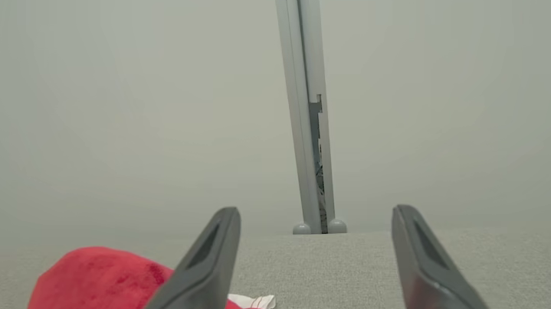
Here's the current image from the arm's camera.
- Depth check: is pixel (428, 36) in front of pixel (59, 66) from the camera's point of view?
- Yes
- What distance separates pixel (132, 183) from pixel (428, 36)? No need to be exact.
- Approximately 635 mm
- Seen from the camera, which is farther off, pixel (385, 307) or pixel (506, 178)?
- Pixel (506, 178)
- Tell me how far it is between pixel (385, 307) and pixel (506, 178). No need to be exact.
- Approximately 508 mm
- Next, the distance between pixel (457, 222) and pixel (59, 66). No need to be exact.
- Approximately 826 mm
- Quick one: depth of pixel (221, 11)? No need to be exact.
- Approximately 685 mm
